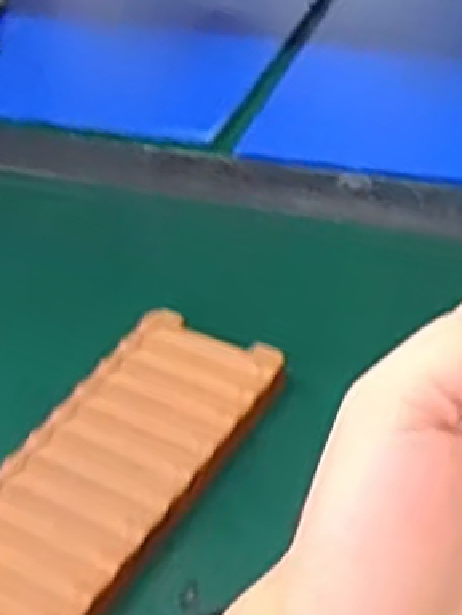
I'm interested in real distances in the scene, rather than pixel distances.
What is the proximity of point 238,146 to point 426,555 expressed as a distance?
0.438 m

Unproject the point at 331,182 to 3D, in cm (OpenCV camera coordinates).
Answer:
(5.7, -7.1, 60.7)

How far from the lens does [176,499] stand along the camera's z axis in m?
0.439

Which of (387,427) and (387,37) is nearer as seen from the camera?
(387,427)

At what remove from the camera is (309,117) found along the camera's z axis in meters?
0.689

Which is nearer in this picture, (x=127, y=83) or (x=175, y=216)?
(x=175, y=216)

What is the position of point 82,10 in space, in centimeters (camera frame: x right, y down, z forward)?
(-23.1, -46.1, 165.8)

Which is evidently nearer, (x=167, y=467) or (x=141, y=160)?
(x=167, y=467)

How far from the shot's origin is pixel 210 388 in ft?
1.579

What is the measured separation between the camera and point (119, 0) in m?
1.688

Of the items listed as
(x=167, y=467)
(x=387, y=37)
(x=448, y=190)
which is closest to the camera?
(x=167, y=467)

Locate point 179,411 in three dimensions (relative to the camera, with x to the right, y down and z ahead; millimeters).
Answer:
(-22, 44, 475)

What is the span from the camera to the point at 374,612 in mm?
245

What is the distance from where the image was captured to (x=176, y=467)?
1.485 ft

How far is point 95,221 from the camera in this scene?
0.620m

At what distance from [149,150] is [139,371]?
0.199 metres

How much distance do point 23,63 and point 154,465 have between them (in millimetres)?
455

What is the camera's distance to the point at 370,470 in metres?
0.248

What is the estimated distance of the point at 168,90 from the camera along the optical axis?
0.890 metres

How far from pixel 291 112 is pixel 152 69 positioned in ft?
0.844

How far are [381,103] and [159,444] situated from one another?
1.131 ft

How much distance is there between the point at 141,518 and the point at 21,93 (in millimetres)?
442

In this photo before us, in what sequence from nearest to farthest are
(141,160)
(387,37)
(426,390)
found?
1. (426,390)
2. (141,160)
3. (387,37)
